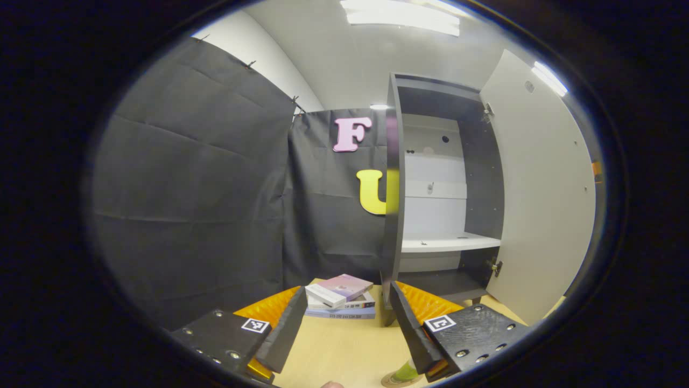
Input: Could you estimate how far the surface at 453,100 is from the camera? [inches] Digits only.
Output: 19.0
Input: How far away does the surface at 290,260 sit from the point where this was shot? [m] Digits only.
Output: 1.030
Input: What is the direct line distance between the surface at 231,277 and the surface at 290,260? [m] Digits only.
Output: 0.452
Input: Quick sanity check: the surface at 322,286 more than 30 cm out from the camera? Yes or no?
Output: yes
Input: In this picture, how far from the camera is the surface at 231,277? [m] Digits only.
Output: 0.629
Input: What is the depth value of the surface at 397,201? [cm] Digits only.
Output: 44.2
